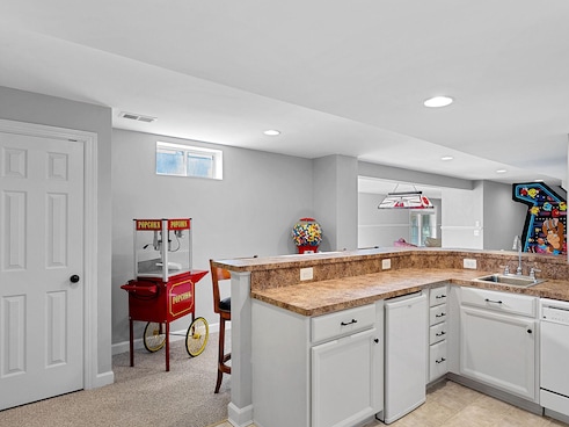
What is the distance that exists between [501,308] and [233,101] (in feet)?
8.82

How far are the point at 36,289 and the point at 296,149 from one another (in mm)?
3231

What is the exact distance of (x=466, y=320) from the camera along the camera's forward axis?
2.71 meters

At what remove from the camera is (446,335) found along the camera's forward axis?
2799 mm

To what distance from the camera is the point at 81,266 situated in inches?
121

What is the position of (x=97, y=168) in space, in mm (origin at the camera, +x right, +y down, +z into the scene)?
(-1573, -376, 3151)

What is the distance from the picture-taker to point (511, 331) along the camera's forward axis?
7.95 ft

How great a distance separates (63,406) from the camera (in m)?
2.78

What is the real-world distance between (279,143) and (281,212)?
44.5 inches

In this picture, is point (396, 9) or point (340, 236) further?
point (340, 236)

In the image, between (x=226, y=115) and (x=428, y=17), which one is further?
(x=226, y=115)

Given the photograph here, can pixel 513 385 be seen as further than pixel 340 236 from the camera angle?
No

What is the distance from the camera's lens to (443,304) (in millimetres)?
2795

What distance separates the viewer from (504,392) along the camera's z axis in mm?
2519

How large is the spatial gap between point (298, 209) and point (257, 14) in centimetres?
413

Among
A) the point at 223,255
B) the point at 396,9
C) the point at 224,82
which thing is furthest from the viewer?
the point at 223,255

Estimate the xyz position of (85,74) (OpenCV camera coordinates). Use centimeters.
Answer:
(-134, -94, 254)

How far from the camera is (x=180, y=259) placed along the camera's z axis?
13.0 feet

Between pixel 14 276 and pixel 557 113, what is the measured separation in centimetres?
413

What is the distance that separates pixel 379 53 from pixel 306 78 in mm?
435

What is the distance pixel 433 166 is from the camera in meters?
6.29

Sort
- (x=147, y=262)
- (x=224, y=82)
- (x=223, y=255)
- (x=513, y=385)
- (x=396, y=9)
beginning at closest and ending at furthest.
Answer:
(x=396, y=9), (x=224, y=82), (x=513, y=385), (x=147, y=262), (x=223, y=255)

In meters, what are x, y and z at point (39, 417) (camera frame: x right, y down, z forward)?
(-1.74, 1.46, 2.64)
